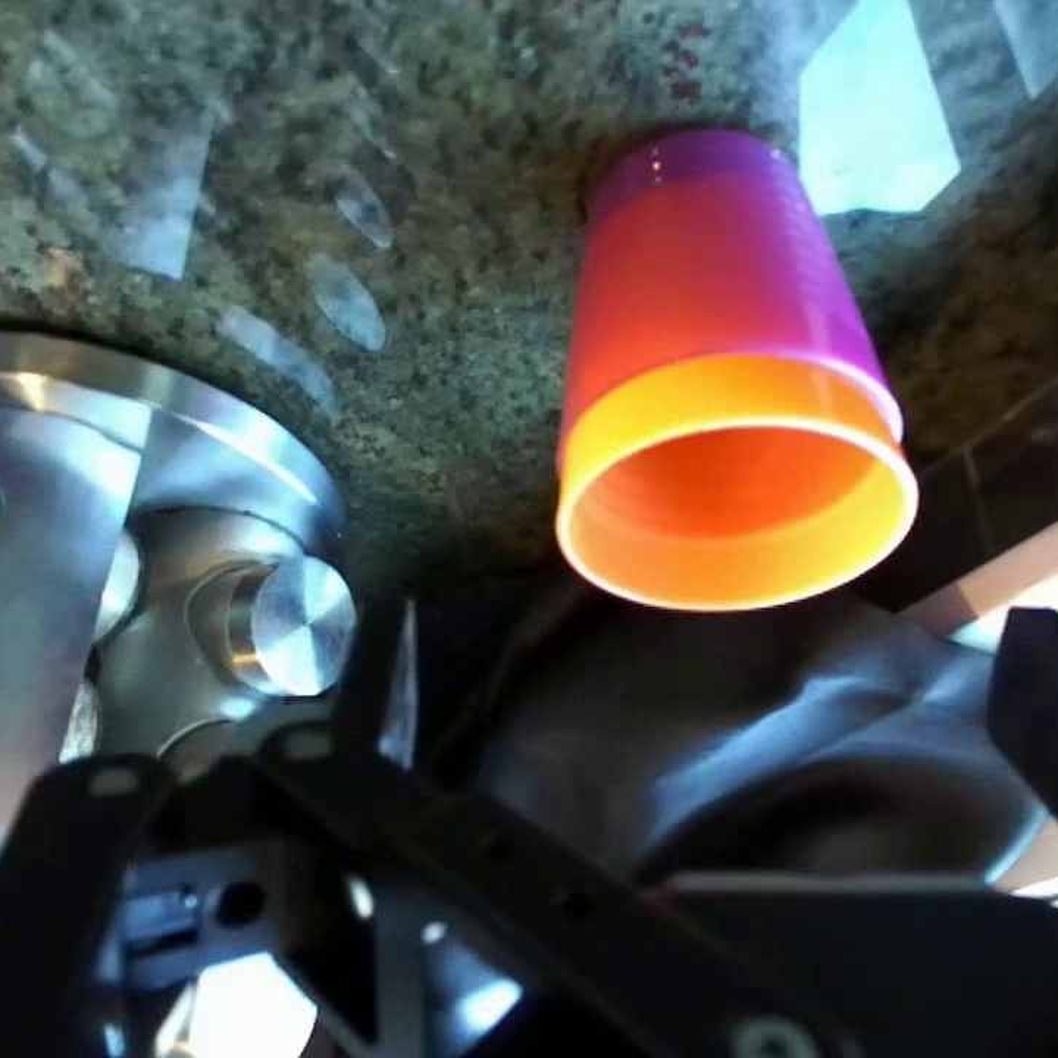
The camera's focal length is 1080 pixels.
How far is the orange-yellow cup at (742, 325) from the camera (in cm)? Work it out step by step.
Real size ~ 11.7 cm
Endpoints: (732, 608), (750, 137)
Size in the image = sqrt((750 - 732)**2 + (608 - 137)**2) = 471 px
Depth = focal length * real size / size in the image = 1080 * 11.7 / 471 = 26.8 cm
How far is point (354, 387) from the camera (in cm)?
35.8
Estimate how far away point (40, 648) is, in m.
0.308
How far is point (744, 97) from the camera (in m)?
0.262
